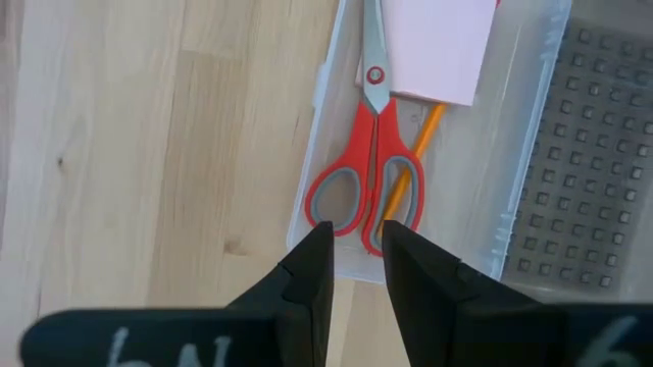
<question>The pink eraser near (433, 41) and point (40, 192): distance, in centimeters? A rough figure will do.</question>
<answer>27 centimeters</answer>
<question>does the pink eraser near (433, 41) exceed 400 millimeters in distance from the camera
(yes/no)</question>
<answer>No</answer>
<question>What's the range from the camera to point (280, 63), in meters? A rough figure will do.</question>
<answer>0.22 meters</answer>
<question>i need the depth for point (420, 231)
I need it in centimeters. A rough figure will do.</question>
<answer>24 centimeters</answer>
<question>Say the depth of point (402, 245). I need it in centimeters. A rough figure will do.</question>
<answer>9 centimeters</answer>
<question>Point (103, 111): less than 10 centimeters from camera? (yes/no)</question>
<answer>No</answer>
